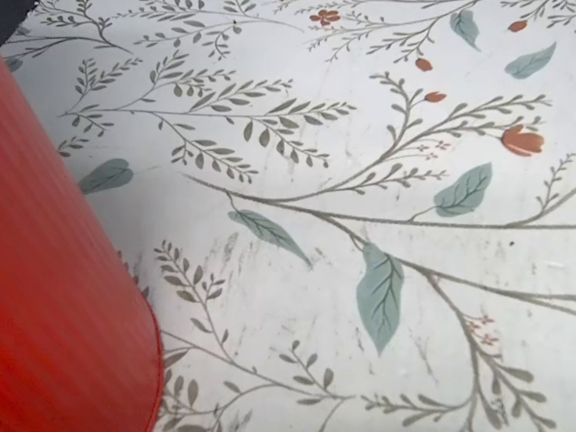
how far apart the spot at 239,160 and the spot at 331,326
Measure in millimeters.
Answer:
86 mm
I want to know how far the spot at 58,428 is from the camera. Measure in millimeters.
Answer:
116 mm
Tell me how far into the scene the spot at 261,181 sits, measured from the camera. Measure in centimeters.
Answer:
21.4 cm
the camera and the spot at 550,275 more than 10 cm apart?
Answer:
yes
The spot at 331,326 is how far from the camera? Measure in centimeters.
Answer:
16.7 cm
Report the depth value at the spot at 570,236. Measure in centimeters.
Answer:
17.8 cm
